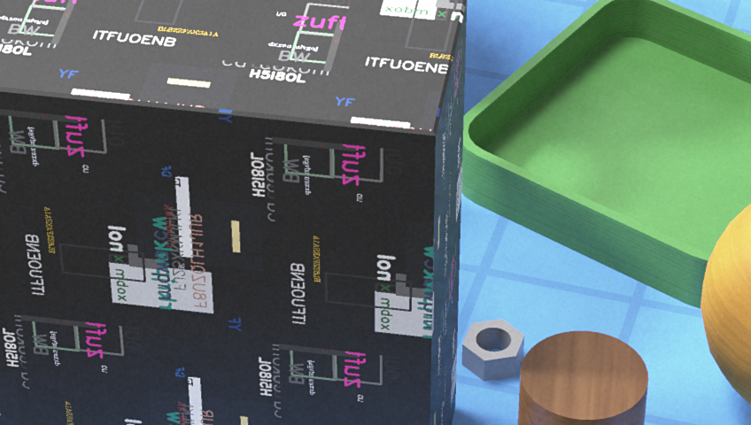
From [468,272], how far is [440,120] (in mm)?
175

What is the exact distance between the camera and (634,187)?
2.680ft

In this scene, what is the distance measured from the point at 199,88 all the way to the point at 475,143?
212 mm

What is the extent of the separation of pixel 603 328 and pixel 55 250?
0.620 ft

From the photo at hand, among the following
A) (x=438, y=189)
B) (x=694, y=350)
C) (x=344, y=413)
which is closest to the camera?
(x=438, y=189)

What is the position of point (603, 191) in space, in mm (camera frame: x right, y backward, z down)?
(71, -815, -6)

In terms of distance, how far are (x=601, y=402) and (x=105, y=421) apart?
13.5 centimetres

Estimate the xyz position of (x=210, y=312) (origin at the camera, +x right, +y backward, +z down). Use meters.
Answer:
(-0.042, -0.662, 0.025)

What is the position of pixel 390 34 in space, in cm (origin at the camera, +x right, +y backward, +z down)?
(0.4, -64.2, -4.3)

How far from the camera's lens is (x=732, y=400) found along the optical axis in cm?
75.0

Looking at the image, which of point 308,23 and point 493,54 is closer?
point 308,23

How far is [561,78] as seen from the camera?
0.857m

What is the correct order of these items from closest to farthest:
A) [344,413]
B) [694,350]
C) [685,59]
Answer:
[344,413]
[694,350]
[685,59]

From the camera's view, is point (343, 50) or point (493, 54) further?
point (493, 54)

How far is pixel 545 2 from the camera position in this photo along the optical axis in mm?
896

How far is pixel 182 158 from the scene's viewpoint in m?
0.631

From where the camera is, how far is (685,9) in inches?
33.87

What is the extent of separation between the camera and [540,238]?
0.803m

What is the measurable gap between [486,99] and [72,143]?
22.0 cm

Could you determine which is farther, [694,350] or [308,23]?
[694,350]

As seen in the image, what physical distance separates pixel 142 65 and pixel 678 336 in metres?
0.212

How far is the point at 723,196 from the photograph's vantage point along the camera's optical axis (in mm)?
814

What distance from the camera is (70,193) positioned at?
0.644m
